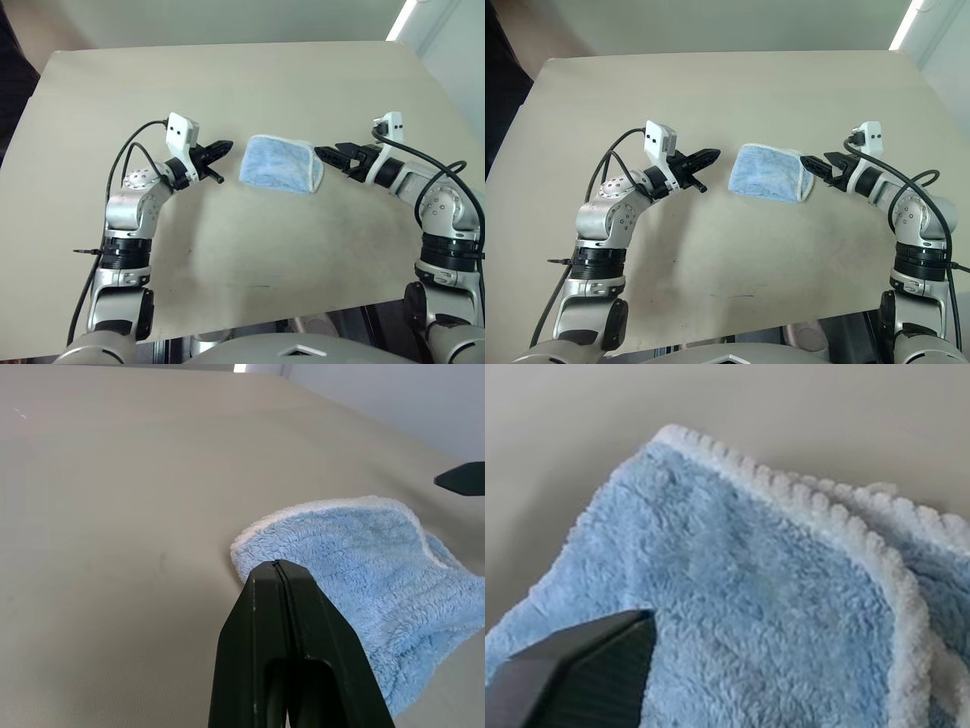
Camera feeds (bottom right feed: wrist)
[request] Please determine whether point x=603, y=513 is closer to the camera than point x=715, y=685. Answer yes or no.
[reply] no
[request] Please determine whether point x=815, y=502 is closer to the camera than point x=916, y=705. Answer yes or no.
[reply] no
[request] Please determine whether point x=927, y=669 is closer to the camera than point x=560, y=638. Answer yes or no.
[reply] no
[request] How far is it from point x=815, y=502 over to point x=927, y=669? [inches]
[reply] In the real scene, point x=815, y=502 and point x=927, y=669 are separated by 2.0 inches, point to point.
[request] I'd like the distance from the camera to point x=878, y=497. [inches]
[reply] Relative to the camera, point x=878, y=497 sits at a depth of 6.4 inches.
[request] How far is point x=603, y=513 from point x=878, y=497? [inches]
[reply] Taking depth into account, point x=603, y=513 and point x=878, y=497 are 3.4 inches apart.
